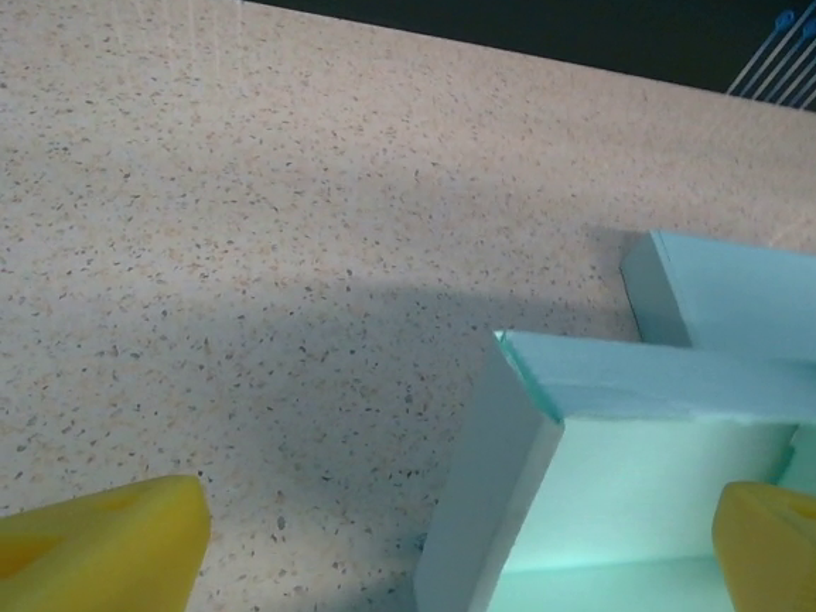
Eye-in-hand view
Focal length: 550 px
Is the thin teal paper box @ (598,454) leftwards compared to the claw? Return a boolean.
false
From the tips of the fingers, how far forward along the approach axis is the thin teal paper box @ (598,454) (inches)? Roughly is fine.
3
